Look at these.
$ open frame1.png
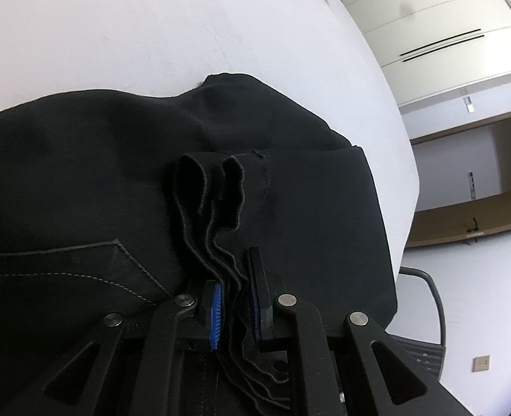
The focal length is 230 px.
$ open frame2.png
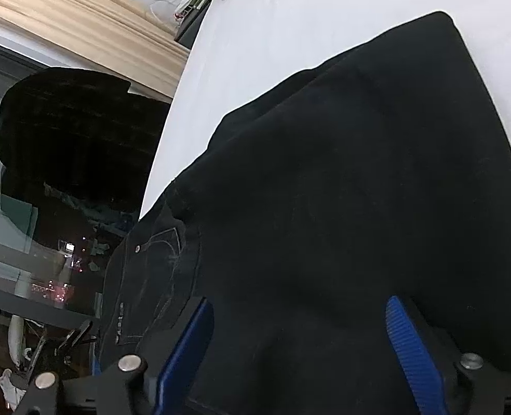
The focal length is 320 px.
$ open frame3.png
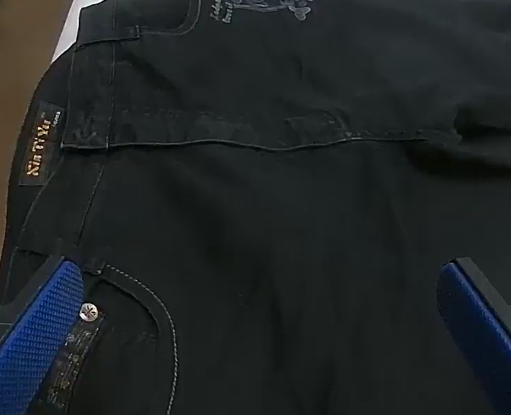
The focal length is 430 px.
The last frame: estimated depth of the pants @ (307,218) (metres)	0.27
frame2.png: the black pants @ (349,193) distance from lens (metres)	0.15
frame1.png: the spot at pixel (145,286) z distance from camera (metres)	0.09
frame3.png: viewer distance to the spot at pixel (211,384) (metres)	0.20
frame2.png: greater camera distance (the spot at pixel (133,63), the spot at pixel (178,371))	spot at pixel (133,63)
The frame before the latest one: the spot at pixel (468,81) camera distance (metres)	0.10
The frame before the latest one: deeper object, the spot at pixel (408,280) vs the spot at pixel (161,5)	spot at pixel (161,5)
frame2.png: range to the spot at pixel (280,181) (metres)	0.19
